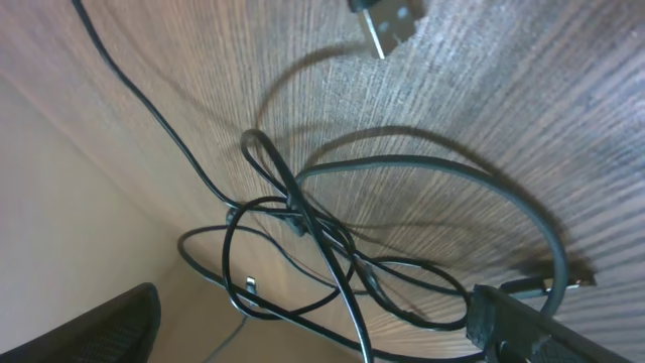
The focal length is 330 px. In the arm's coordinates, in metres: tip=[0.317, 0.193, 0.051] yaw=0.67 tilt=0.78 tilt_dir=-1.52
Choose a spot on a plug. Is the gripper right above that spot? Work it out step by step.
Plug: pixel (386, 19)
Spot straight below the gripper: (402, 152)
Error right in the image ~ -0.014 m
Error up in the image ~ 0.050 m
Image right, in the arm's axes = (cos(yaw), sin(yaw)) = (cos(0.67), sin(0.67)) = (0.784, 0.621)
Image up, in the arm's axes = (-sin(yaw), cos(yaw)) = (-0.621, 0.784)
Move = error right * image right + error up * image up = -0.014 * (0.784, 0.621) + 0.050 * (-0.621, 0.784) = (-0.042, 0.031) m
New position = tip + move = (0.317, 0.193) + (-0.042, 0.031) = (0.275, 0.224) m
Distance to move = sqrt((-0.042)**2 + 0.031**2) = 0.052 m
Lined up (within 0.02 m)? 0.052 >= 0.02, so no
